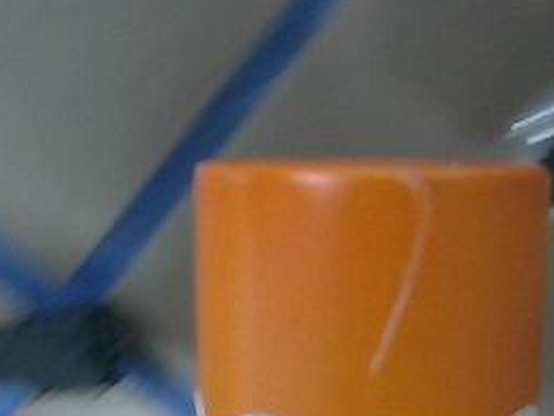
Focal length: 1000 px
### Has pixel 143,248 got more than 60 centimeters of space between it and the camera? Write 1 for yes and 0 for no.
0

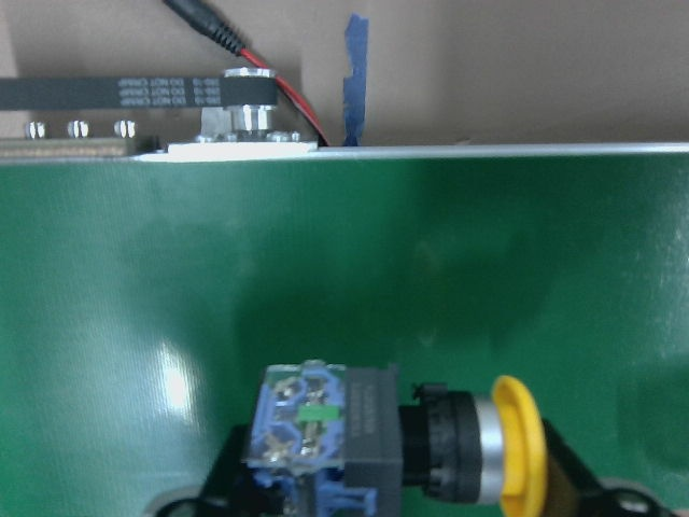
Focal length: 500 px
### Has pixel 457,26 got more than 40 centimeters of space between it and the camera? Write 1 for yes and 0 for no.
0

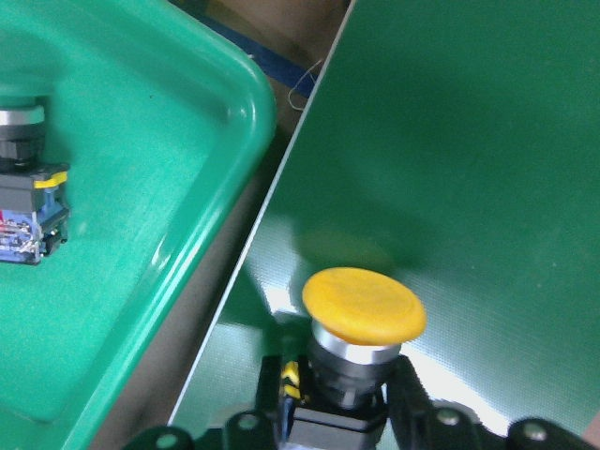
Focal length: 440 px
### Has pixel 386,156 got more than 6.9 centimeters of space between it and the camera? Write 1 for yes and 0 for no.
1

